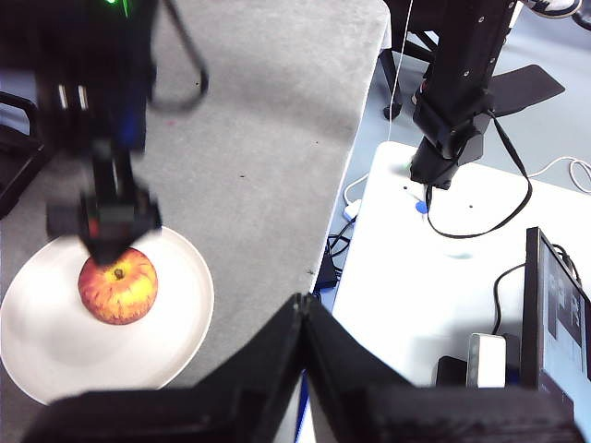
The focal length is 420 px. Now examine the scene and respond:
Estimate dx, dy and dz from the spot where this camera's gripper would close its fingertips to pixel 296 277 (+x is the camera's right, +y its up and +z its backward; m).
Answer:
(-0.006, -0.038, -0.357)

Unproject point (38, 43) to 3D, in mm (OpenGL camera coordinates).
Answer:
(-152, 103, -242)

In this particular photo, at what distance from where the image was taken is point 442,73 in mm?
440

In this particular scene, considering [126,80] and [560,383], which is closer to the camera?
[126,80]

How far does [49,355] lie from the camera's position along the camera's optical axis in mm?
409

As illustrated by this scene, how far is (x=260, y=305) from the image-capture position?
0.467 metres

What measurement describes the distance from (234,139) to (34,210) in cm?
25.8

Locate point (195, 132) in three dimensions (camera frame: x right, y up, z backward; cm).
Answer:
(-14.9, 12.6, -58.7)

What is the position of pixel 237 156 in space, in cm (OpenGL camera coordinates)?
(-8.8, 9.1, -57.4)

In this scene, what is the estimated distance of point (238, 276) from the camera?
48.1 cm

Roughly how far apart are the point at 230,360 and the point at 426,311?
0.440 metres

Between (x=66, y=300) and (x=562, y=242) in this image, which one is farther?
(x=562, y=242)

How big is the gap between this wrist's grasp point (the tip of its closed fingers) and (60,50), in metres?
0.221

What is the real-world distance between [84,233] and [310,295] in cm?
27.8

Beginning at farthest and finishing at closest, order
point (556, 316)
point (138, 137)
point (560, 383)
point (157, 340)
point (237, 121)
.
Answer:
point (237, 121) → point (157, 340) → point (556, 316) → point (560, 383) → point (138, 137)

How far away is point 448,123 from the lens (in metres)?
0.465

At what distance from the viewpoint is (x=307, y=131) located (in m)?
0.615

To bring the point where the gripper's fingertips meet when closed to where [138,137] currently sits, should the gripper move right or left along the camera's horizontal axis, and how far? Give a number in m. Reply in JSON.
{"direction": "left", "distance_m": 0.124}

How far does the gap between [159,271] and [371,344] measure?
248 mm

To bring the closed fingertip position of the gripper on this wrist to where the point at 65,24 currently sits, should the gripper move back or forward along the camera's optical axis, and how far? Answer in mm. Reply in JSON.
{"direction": "forward", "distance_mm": 104}

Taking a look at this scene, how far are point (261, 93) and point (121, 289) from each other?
0.371 metres

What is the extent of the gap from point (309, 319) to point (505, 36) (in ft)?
1.282

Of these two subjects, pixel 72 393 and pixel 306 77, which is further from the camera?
pixel 306 77

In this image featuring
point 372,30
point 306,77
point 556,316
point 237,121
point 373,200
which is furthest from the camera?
point 372,30

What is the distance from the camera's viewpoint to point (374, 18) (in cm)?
78.6

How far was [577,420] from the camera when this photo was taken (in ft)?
1.161

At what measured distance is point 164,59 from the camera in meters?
0.658
